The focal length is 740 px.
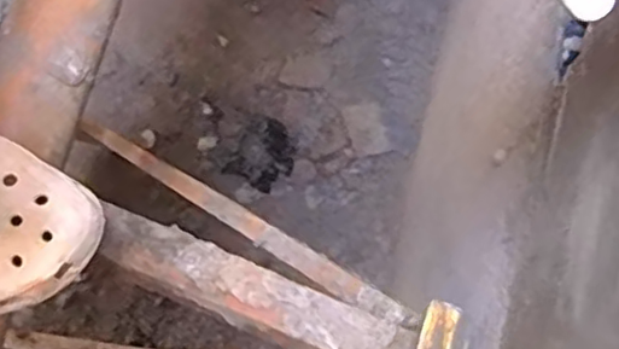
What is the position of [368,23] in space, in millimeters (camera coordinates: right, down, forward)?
(171, -437, 2121)

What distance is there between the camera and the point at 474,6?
6.679 feet

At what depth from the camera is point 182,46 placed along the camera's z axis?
209.4cm

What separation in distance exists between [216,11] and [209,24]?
0.157ft

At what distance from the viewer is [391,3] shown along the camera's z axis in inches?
83.23

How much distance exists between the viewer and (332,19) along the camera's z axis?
84.04 inches

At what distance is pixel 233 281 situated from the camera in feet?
1.85

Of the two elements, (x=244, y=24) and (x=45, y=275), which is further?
(x=244, y=24)

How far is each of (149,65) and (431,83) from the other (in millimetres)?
794

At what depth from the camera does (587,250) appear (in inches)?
13.97

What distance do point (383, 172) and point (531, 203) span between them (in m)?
1.49

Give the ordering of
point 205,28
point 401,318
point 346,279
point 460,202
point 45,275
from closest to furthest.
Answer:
point 45,275, point 401,318, point 346,279, point 460,202, point 205,28

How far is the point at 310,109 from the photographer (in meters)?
2.06

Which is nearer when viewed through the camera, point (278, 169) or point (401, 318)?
point (401, 318)

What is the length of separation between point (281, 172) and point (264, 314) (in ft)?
4.74

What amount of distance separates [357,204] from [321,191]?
0.10 meters

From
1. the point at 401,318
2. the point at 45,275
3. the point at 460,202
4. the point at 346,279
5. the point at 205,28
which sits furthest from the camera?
the point at 205,28

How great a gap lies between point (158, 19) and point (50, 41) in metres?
1.63

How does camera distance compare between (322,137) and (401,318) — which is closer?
(401,318)

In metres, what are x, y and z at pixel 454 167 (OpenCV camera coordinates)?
(0.387, -0.019, 1.956)

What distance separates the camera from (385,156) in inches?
78.95

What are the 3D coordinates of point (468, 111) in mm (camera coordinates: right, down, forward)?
(432, -170, 1982)

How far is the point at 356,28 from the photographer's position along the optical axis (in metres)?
2.12
